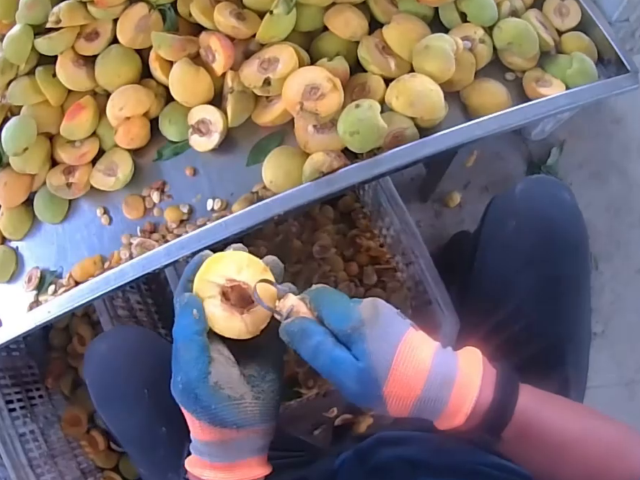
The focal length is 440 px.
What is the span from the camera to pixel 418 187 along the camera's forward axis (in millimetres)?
985

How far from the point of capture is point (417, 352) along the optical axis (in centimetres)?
32.2

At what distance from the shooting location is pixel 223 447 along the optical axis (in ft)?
1.01

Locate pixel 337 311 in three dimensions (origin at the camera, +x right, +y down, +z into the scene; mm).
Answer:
(14, 54, 337)

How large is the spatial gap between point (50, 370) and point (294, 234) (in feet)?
2.12

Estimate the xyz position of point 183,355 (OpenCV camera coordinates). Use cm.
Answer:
(-10.3, 8.6, 31.5)

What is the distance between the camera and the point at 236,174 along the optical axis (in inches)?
21.21

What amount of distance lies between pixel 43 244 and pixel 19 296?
86 millimetres

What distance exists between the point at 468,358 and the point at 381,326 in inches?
3.08

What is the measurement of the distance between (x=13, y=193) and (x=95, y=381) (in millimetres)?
314

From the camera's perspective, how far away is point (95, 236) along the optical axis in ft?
1.74

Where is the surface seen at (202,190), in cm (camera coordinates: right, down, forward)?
(-14.5, -6.2, 53.4)

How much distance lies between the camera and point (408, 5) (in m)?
0.55

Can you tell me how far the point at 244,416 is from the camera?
0.32m

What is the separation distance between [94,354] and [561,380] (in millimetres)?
490

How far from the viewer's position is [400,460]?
40.4 centimetres

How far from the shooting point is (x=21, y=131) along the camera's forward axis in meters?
0.48
